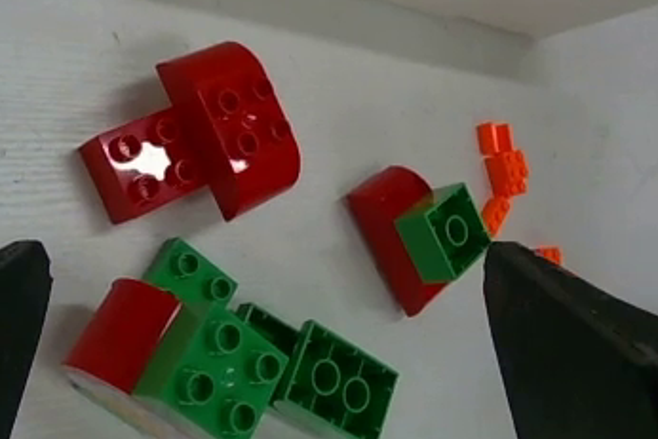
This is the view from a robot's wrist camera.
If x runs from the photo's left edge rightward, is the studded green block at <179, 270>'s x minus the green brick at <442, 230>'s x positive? no
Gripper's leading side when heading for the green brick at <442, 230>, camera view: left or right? right
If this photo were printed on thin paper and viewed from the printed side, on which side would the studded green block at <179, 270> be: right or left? left
